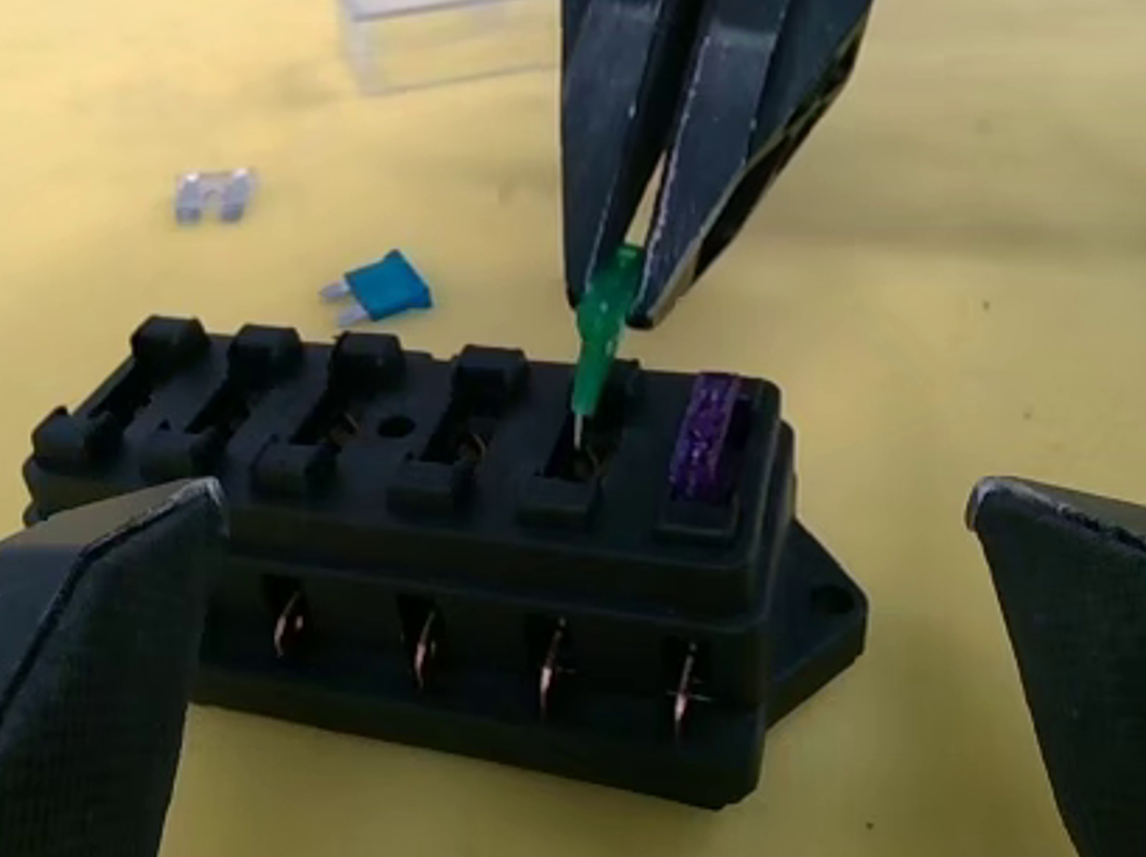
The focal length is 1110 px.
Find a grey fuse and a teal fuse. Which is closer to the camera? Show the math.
Grey fuse: at (211, 191), depth ≈ 26.7 cm
Teal fuse: at (388, 281), depth ≈ 22.2 cm
Compare the depths: 22.2 < 26.7
Answer: teal fuse
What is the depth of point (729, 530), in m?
0.116
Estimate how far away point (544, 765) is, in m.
0.128
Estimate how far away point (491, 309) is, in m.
0.216
